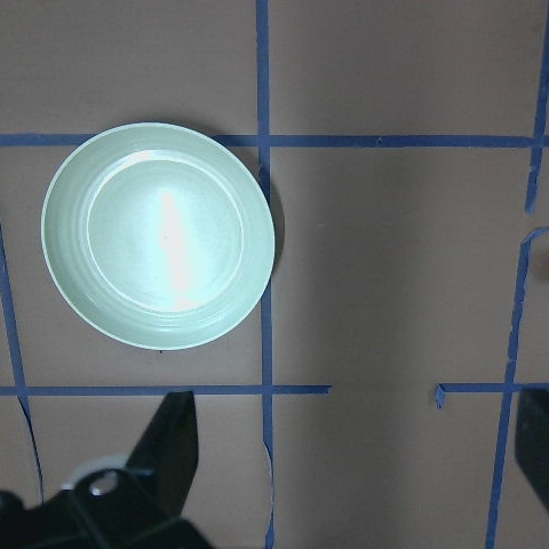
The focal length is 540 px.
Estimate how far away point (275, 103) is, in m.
0.453
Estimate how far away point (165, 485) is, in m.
0.115
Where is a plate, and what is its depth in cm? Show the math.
Pixel: (159, 229)
Endpoints: (73, 152), (241, 320)
Size in pixels = √((241 − 73)² + (320 − 152)²) = 238 px
True size ≈ 19.7 cm
Depth = focal length × true size / size in pixels = 540 × 19.7 / 238 = 44.7 cm
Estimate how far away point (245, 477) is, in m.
0.551
